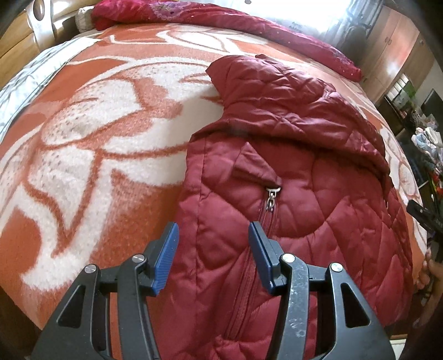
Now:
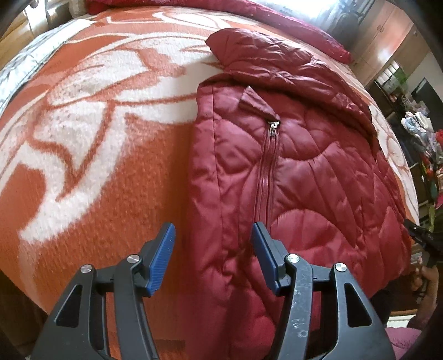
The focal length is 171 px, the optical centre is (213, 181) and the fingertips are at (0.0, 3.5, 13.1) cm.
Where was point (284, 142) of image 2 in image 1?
[282, 217]
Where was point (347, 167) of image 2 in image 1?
[353, 231]
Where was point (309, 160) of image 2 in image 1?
[308, 235]
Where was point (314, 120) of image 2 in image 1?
[322, 177]
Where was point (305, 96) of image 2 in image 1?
[315, 144]
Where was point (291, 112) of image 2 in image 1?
[296, 170]
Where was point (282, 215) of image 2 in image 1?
[266, 302]
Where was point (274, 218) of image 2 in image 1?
[255, 306]
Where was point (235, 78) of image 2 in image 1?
[233, 129]
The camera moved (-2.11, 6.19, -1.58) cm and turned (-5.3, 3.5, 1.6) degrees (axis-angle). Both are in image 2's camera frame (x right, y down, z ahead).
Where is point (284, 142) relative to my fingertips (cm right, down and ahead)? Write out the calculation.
Match in image 1: (282, 217)
Lens distortion: too large to triangulate
Depth by eye: about 17.4 cm
Right of the camera: about 7.9 cm
Down from the camera: about -4.3 cm
Offset = (right, down, depth) - fingertips = (7.9, -4.3, 17.4) - (0.0, 3.5, 13.1) = (7.9, -7.8, 4.3) cm
If I closed now, would that point be between the fingertips? no
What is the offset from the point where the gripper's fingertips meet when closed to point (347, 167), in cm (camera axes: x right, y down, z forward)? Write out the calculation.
Match in image 1: (353, 231)
Lens distortion: too large to triangulate
Depth by eye: about 18.7 cm
Right of the camera: about 19.1 cm
Down from the camera: about -1.9 cm
Offset = (right, down, depth) - fingertips = (19.1, -1.9, 18.7) - (0.0, 3.5, 13.1) = (19.1, -5.4, 5.6) cm
If I closed now, would that point be between the fingertips? no
